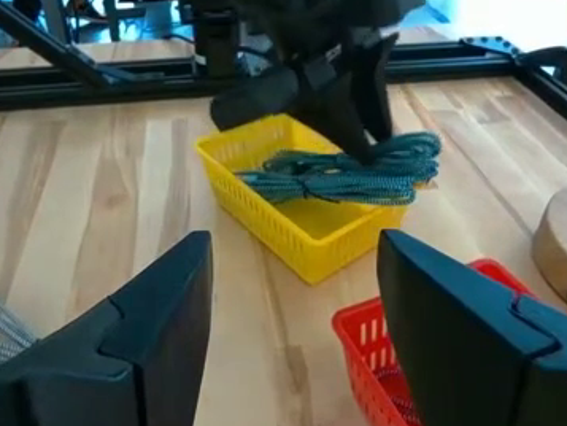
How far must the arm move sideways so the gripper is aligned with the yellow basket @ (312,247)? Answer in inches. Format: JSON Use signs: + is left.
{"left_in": -0.9}

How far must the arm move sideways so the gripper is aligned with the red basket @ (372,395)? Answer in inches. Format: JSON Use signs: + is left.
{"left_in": -1.8}

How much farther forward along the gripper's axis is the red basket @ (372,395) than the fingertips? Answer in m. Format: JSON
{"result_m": 0.105}

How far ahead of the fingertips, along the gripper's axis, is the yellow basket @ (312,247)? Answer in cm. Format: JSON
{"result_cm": 20.0}

